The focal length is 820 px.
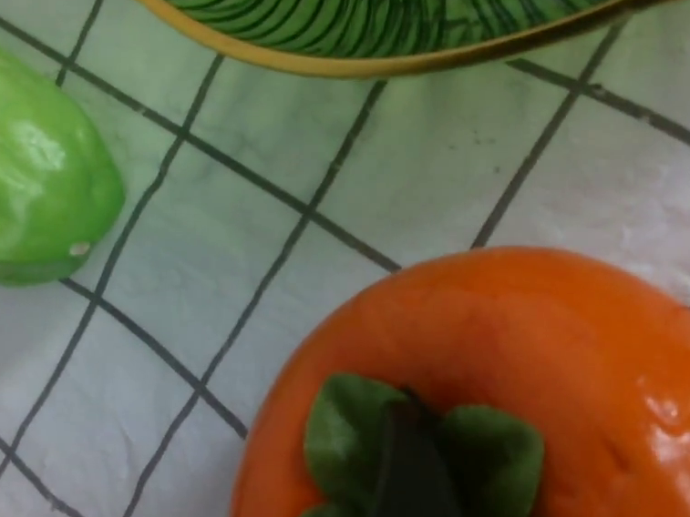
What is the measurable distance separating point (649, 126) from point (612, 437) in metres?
0.082

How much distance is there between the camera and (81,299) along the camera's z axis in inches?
8.01

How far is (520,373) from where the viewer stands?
0.102 metres

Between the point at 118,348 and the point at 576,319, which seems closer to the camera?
the point at 576,319

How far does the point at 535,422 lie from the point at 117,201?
12.3 centimetres

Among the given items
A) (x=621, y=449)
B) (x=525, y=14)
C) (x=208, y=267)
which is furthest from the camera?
(x=208, y=267)

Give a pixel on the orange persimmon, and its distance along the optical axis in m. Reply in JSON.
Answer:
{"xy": [526, 362], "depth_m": 0.102}

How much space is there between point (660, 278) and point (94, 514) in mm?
139

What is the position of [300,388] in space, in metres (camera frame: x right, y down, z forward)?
(-0.007, 0.020, 0.124)

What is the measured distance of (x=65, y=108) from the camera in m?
0.182

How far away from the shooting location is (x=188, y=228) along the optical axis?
0.193 meters

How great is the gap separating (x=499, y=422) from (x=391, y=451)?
0.044 ft

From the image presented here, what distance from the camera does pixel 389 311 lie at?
117mm

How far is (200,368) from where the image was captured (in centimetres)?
18.9

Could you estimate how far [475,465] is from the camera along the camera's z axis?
101 millimetres

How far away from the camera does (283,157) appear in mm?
184

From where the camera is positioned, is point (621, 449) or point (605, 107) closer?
point (621, 449)

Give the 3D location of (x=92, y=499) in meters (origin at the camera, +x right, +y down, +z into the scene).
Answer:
(-0.062, 0.059, 0.198)
